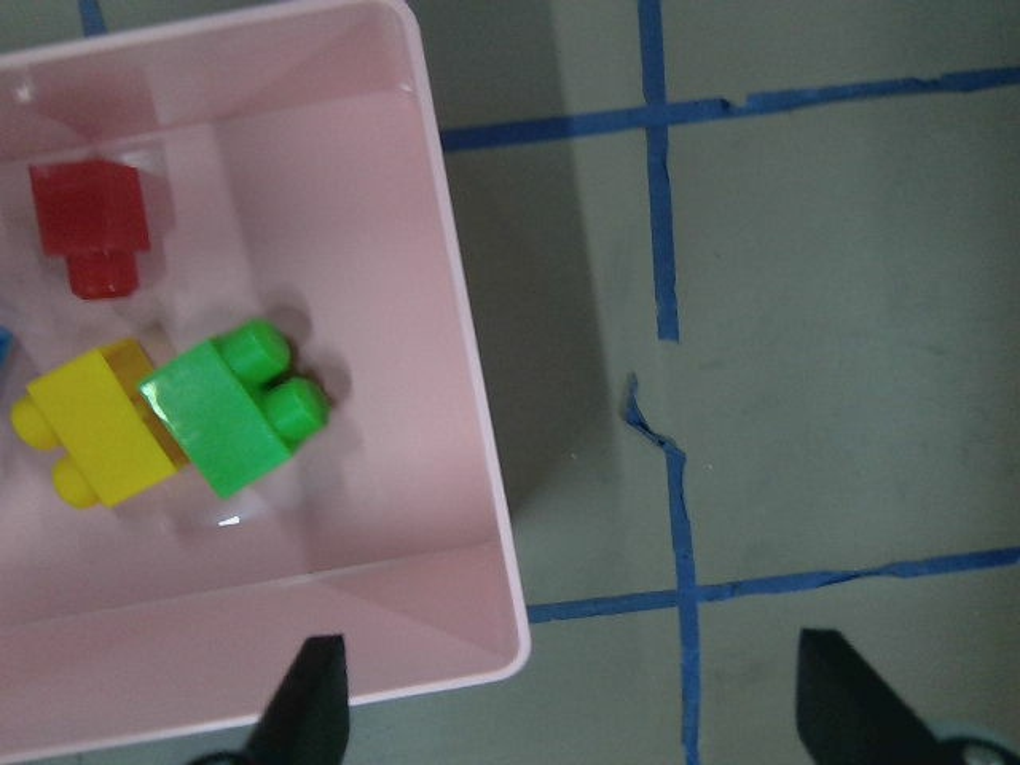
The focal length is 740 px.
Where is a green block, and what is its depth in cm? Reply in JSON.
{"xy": [239, 421], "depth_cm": 32.1}
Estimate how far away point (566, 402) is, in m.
0.359
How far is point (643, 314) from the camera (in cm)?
35.2
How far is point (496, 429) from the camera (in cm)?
36.1
